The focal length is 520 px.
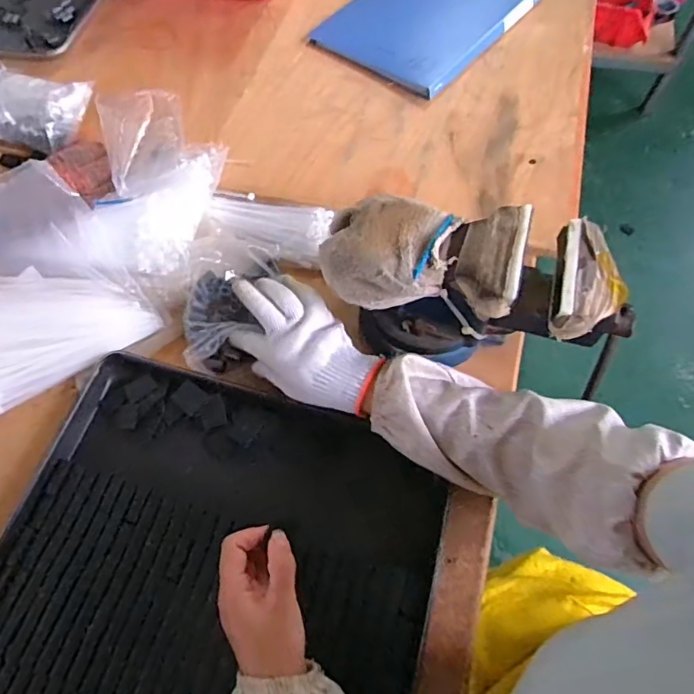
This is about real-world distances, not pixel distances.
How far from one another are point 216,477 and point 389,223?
0.30m

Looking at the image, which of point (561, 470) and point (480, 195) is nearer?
point (561, 470)

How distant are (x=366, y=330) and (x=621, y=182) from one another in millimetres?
1230

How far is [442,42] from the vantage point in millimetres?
775

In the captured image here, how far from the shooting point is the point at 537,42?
777mm

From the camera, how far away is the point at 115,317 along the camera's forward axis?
59.1 centimetres

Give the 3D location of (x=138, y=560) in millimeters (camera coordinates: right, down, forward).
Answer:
(-194, 196, 487)

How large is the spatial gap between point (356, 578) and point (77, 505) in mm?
277

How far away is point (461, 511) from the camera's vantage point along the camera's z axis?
0.50 m

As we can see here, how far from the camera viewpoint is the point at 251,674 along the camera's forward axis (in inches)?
15.23

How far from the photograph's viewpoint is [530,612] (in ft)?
1.65

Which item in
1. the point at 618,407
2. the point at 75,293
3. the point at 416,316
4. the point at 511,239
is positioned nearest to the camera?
the point at 511,239

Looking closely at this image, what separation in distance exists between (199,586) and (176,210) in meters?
0.42

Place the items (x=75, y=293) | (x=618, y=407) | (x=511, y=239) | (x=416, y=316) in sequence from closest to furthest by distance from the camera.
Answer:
(x=511, y=239), (x=416, y=316), (x=75, y=293), (x=618, y=407)

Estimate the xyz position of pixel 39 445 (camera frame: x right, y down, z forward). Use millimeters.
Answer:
(-335, 105, 553)

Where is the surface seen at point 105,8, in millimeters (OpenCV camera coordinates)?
(-421, -589, 831)

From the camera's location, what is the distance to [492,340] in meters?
0.57

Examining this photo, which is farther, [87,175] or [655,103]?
[655,103]

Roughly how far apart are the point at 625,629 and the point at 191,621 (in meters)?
0.34

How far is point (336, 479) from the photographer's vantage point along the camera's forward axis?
0.52 meters

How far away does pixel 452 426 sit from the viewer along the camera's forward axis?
457mm

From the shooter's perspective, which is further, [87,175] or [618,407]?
[618,407]

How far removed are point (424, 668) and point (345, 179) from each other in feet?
1.75
